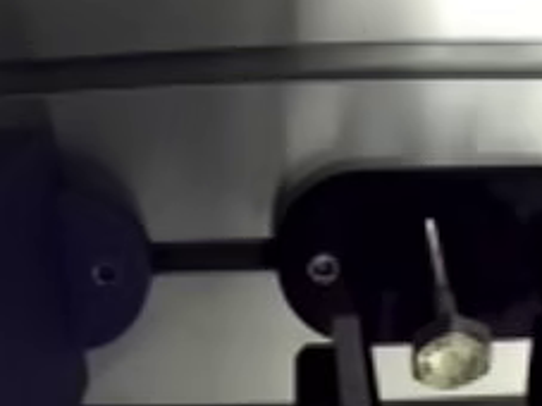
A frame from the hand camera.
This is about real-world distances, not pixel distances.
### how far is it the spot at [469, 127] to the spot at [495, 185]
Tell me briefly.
That's roughly 1.6 cm.

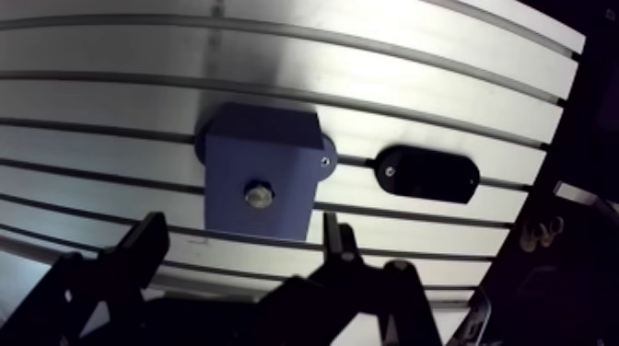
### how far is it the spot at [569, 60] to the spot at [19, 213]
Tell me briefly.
That's roughly 61.7 cm.

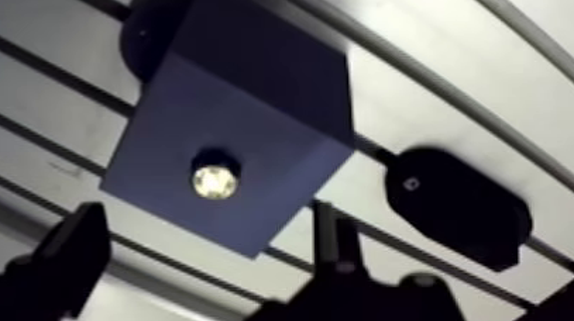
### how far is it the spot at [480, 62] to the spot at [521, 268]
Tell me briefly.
That's roughly 16.9 cm.

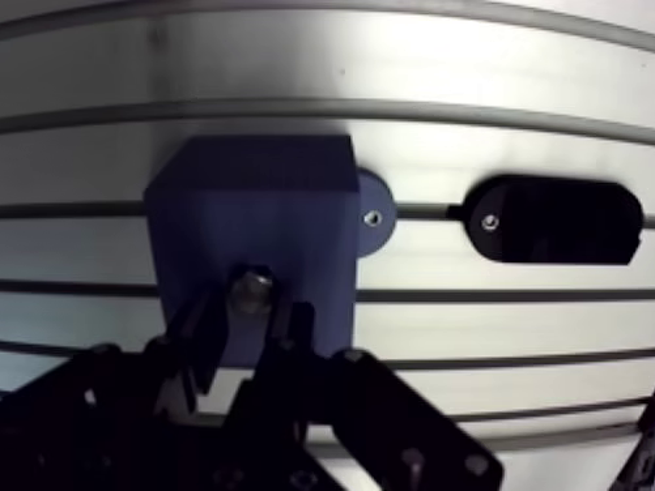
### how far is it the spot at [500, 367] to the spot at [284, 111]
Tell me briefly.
That's roughly 20.0 cm.

